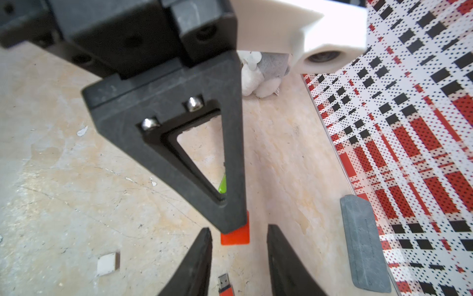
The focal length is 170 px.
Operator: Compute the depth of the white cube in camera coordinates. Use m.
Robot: As far as I can tell, the white cube is 0.186 metres from the camera.
